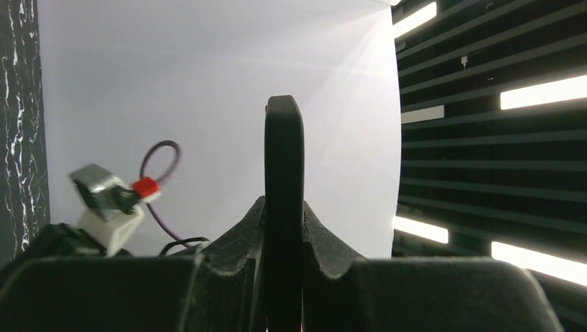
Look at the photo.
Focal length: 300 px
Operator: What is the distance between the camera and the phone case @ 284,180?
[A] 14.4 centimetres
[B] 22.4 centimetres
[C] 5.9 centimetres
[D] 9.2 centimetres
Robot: D
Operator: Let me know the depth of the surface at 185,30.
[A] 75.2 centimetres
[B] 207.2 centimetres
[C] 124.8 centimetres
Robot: A
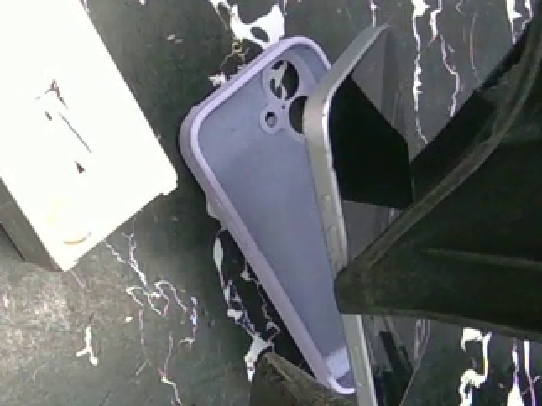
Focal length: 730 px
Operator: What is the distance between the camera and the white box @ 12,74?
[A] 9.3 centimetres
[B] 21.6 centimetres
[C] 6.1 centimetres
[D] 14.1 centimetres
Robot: B
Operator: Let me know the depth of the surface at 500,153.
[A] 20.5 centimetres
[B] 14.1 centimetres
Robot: A
